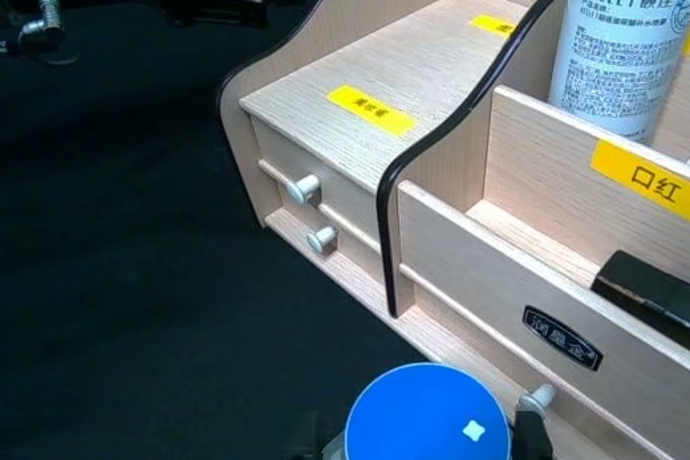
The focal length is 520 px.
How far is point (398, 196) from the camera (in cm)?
20.2
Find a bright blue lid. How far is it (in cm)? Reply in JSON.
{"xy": [427, 442], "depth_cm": 16.8}
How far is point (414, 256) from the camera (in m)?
0.220
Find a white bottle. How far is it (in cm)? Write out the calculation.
Position in the image: (637, 23)
Edge pixels: (566, 7), (683, 45)
Apparent size = √((683 - 566)² + (45 - 7)²) = 123 px
Physical size ≈ 4.3 cm
Distance from the camera = focal length × physical size / apparent size = 520 × 4.3 / 123 = 18.2 cm
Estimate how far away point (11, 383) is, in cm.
25.5
